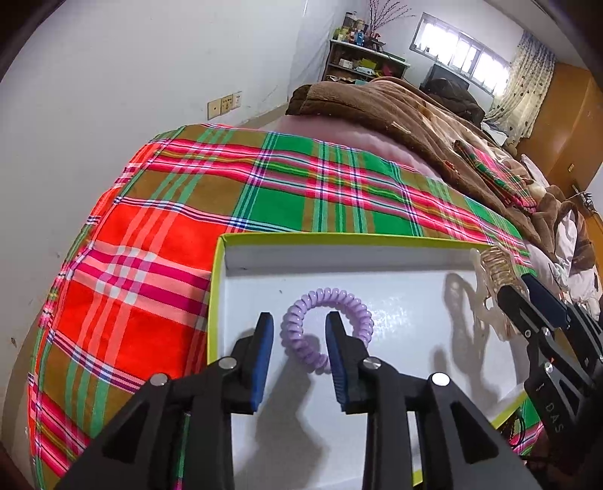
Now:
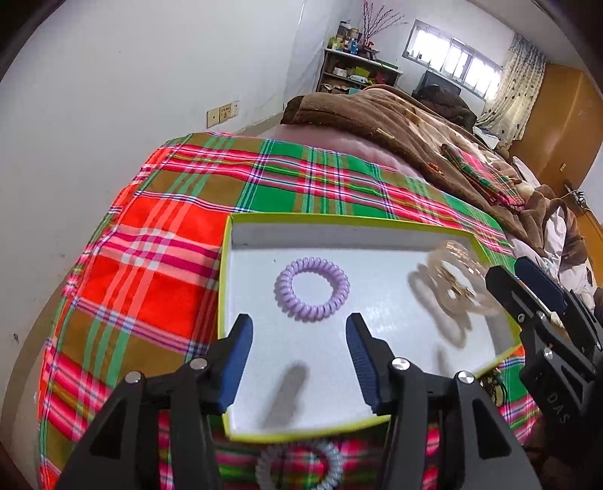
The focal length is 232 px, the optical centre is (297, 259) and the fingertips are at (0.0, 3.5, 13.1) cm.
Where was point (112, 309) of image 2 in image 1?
[87, 352]
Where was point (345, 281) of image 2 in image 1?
[368, 319]
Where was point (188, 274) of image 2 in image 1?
[172, 310]
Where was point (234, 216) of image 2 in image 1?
[227, 236]
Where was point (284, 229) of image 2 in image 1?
[292, 251]
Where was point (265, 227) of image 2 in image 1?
[266, 249]
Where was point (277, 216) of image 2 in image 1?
[282, 237]
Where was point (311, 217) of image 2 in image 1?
[324, 237]
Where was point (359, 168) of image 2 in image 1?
[377, 167]
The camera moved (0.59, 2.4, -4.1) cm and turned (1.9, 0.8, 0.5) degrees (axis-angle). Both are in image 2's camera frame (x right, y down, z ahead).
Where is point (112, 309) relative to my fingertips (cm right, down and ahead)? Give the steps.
Match in image 1: (87, 352)
Lens distortion: too large to triangulate
Depth ≈ 12.7 cm
Right of the camera ≈ -13.6 cm
Down from the camera ≈ 3.7 cm
Offset = (right, down, depth) − fingertips = (-13.6, 3.7, 12.7) − (0.0, 3.5, 13.1) = (-13.6, 0.2, -0.4) cm
Between the fingers? no
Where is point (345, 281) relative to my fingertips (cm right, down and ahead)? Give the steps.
Match in image 1: (368, 319)
Lens distortion: small
Corrected for the turn = (368, 319) rotated by (-1.9, -0.8, -0.5) degrees = (366, 326)
Parallax in y = 326 − 281 = 45 px
Pixels from centre = 326 − 259 = 67 px
Depth = (focal length × move down − pixels from centre × move ahead) ÷ parallax = (232 × 2.4 − 67 × (-4.1)) ÷ 45 = (556.8 − (-274.7)) ÷ 45 = 831.5 ÷ 45 = 18.5 cm
Right of the camera = (x − centre x) × depth ÷ focal length = (345 − 297) × 18.5 ÷ 232 = 3.8 cm
Down from the camera = (y − centre y) × depth ÷ focal length = (281 − 259) × 18.5 ÷ 232 = 1.8 cm
Offset = (right, down, depth) − fingertips = (3.8, 1.8, 18.5) − (0.0, 3.5, 13.1) = (3.8, -1.7, 5.4) cm
Between the fingers? no
